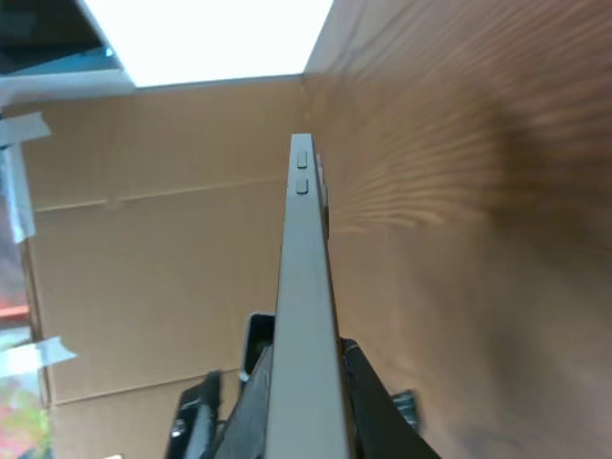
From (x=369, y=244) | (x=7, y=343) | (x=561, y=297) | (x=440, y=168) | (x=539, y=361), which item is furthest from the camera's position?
(x=7, y=343)

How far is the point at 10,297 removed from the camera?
779 mm

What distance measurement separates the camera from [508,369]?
1.075 feet

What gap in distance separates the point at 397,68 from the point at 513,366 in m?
0.309

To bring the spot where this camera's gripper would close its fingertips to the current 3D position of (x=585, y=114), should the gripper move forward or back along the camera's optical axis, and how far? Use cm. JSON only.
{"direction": "forward", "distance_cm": 13.2}

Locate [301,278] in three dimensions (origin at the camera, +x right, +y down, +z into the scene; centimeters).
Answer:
(-0.1, 1.0, 8.8)

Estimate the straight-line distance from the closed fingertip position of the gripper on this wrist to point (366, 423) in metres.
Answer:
0.034

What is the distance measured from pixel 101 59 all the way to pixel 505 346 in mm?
870

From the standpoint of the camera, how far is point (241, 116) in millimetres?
863

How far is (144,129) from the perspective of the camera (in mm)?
829

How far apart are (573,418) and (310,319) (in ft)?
0.906

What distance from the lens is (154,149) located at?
2.724 feet

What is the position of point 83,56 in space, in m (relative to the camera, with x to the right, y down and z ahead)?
(-0.447, -0.347, 0.814)

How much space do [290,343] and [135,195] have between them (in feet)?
2.709

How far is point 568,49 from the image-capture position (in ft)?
0.758

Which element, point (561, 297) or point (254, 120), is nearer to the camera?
point (561, 297)

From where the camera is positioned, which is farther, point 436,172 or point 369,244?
point 369,244

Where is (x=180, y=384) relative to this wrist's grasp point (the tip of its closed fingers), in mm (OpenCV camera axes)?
(-251, 278, 733)

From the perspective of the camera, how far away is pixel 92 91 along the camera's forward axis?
0.814 metres

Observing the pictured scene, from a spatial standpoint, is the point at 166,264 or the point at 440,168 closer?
the point at 440,168

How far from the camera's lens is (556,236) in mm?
260

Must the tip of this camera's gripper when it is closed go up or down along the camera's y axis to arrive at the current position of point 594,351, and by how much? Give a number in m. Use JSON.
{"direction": "down", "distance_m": 0.037}

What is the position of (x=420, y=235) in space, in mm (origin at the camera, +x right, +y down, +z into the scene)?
(121, 6, 444)

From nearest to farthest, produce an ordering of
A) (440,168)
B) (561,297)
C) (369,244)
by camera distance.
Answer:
1. (561,297)
2. (440,168)
3. (369,244)

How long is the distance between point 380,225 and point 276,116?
16.94 inches

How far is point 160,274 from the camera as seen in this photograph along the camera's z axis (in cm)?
82.5

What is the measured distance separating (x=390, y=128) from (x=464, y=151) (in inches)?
5.85
